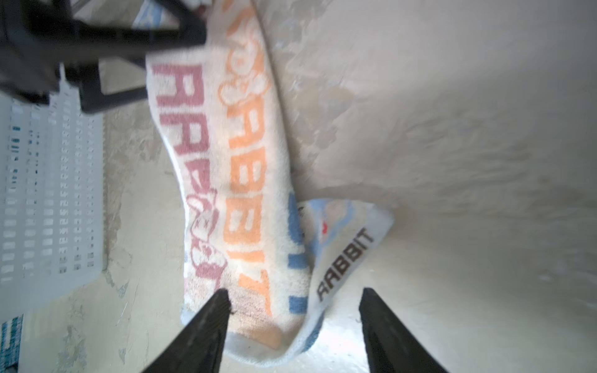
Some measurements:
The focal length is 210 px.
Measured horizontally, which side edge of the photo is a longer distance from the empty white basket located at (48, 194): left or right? Right.
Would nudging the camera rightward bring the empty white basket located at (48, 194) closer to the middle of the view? No.
